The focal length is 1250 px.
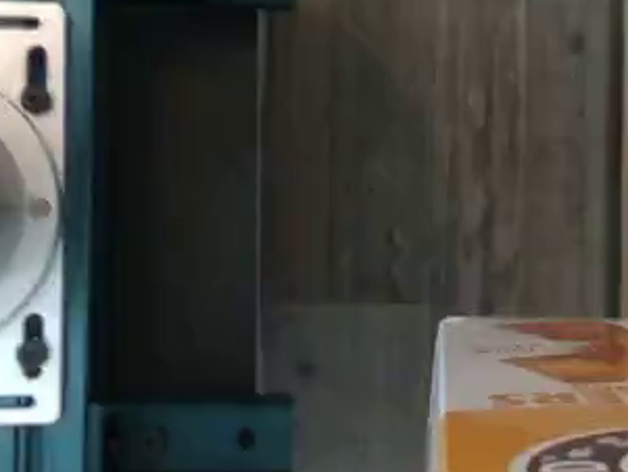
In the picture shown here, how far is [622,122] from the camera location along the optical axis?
0.933 meters

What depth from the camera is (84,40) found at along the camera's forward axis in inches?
23.32

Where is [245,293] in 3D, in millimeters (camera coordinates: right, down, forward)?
(-35, 29, 656)

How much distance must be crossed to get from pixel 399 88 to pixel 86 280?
458 millimetres

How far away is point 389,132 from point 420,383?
19.9cm

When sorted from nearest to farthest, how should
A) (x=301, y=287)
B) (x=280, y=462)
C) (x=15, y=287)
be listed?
(x=15, y=287) → (x=280, y=462) → (x=301, y=287)

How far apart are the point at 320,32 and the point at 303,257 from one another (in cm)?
17.9

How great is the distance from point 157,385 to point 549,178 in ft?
1.463

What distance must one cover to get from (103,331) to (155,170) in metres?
0.086

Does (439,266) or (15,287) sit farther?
(439,266)

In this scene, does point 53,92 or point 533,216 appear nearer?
point 53,92

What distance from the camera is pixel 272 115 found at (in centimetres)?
99.3

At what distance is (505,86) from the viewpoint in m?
0.993

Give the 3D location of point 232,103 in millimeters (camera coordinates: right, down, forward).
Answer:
(-42, -69, 658)

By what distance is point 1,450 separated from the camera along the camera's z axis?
23.42 inches

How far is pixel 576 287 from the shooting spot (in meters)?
0.984

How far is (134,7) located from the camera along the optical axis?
653 millimetres

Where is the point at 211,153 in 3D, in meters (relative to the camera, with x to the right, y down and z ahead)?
(-0.052, -0.043, 0.657)

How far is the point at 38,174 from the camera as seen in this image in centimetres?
57.6

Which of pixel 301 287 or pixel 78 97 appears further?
pixel 301 287

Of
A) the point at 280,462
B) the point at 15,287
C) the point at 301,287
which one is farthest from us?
the point at 301,287

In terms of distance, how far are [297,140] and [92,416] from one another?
439 mm

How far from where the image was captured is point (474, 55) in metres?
0.994
